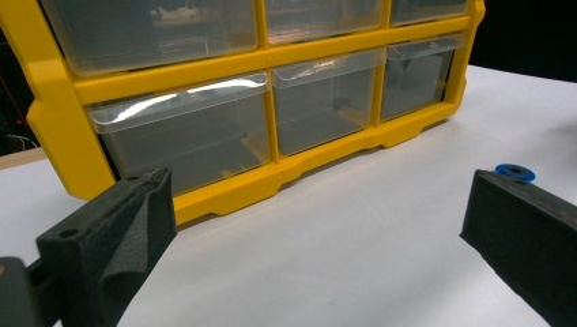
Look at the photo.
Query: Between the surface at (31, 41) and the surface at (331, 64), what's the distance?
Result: 0.187 metres
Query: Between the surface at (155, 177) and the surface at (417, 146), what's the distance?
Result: 0.297 metres
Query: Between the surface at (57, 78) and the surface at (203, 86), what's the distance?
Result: 0.076 metres
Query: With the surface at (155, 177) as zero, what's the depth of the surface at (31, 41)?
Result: 0.057 metres
